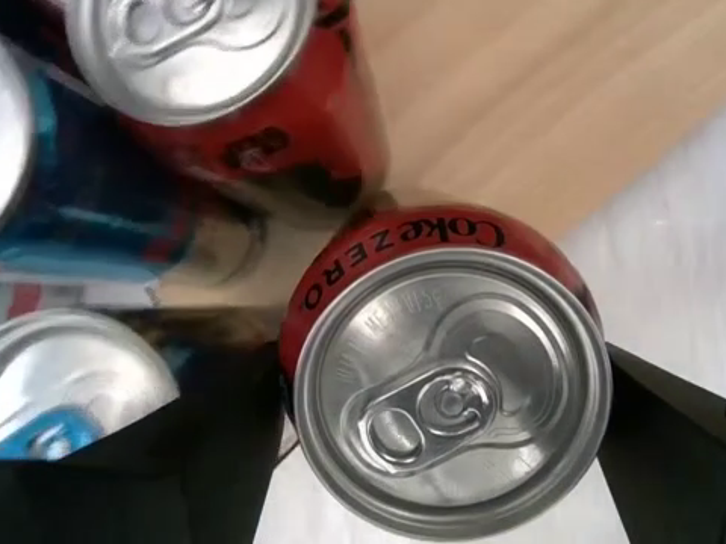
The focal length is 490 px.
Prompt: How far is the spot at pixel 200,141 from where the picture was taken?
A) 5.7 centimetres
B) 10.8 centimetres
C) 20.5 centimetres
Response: B) 10.8 centimetres

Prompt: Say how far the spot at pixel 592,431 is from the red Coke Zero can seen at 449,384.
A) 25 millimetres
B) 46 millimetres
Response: A) 25 millimetres

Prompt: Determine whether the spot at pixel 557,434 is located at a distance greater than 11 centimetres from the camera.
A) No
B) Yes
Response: A) No

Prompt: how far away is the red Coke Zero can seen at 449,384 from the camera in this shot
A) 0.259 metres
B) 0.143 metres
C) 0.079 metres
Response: C) 0.079 metres

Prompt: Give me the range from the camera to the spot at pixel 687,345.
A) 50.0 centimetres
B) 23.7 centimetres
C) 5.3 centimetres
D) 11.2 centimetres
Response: B) 23.7 centimetres

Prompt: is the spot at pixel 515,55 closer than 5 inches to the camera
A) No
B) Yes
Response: A) No

